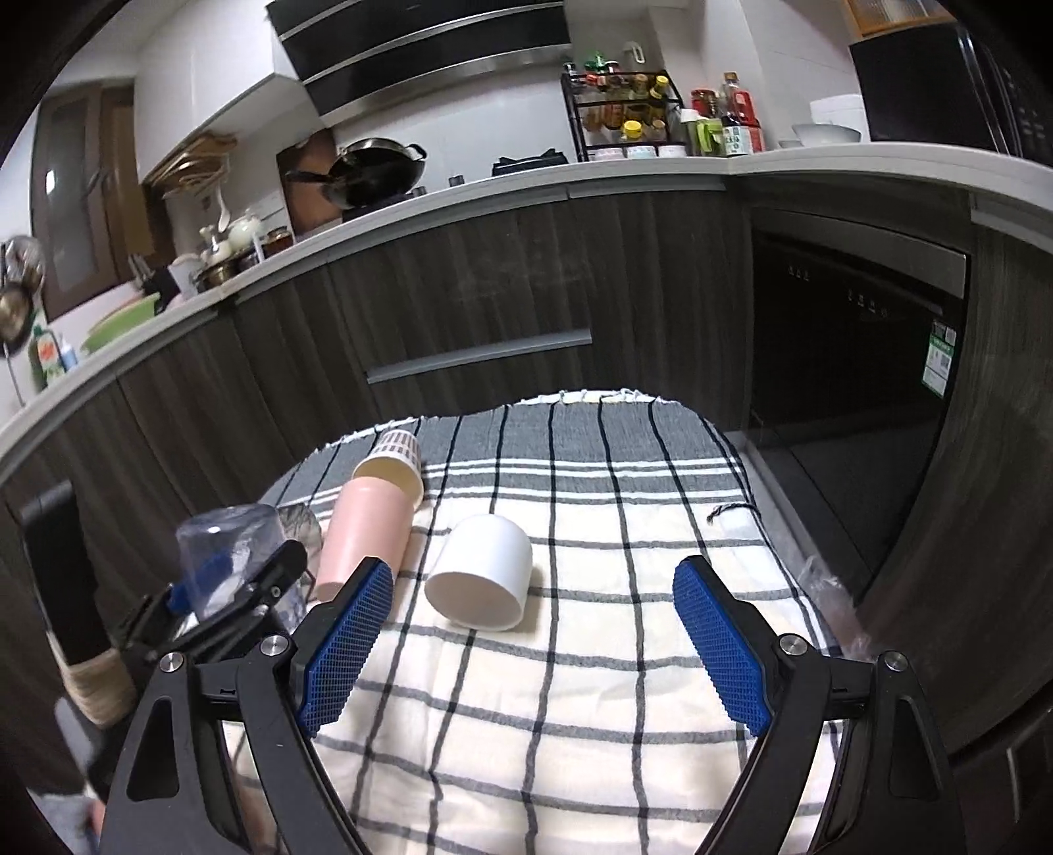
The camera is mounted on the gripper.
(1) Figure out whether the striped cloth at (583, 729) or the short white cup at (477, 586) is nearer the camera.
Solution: The striped cloth.
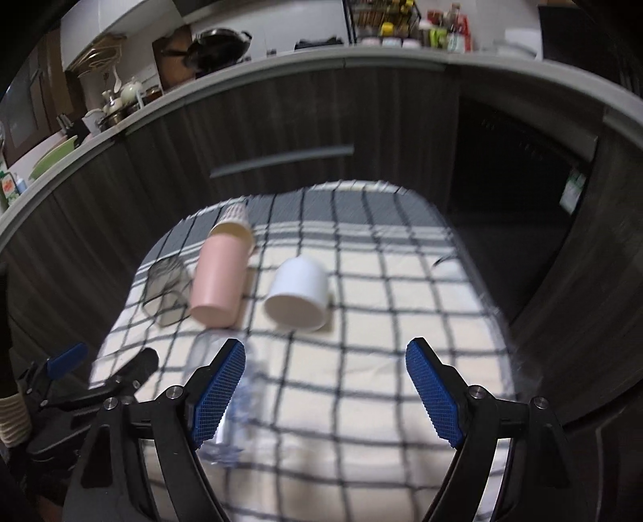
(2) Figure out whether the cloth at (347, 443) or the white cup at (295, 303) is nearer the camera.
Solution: The cloth.
